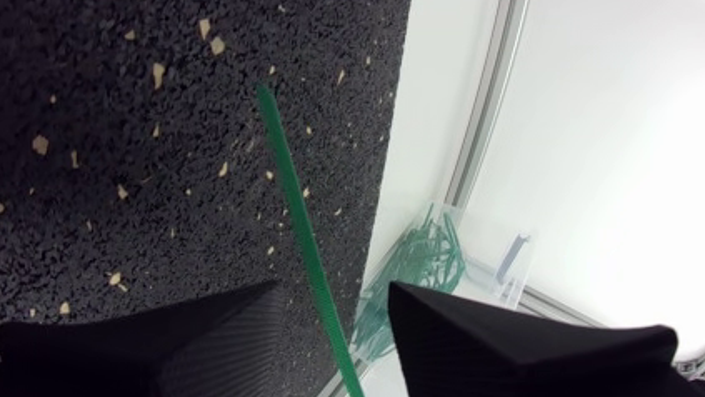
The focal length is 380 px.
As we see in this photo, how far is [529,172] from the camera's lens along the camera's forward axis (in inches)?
24.73

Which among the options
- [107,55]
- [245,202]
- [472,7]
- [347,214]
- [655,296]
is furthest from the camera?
[655,296]

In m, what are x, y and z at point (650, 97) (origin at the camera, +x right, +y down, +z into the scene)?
(0.457, -0.150, 0.430)

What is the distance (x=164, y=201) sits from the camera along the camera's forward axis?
0.385ft

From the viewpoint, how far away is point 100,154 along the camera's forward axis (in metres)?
0.088

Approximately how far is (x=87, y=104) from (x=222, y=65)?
0.048 metres

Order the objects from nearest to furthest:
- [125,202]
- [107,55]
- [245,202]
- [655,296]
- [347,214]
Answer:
[107,55] < [125,202] < [245,202] < [347,214] < [655,296]

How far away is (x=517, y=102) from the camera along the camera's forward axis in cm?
57.4

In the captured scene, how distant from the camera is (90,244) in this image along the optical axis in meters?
0.095

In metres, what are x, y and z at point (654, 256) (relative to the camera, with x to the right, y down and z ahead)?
(0.570, 0.112, 0.542)

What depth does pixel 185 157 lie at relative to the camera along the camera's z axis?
11.8 cm

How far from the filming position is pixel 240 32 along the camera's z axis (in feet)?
0.371

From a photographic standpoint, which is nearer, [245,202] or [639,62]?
[245,202]

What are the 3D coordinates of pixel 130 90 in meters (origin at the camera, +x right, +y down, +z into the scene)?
(-0.060, -0.029, 0.088)

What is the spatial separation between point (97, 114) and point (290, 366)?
293 millimetres

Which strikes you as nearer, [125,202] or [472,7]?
[125,202]

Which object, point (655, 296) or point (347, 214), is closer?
point (347, 214)

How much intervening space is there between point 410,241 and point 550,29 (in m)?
0.384

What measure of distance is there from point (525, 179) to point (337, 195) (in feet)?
1.689

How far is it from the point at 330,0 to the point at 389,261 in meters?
0.375

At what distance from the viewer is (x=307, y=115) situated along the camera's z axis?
171mm

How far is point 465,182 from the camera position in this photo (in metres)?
0.670
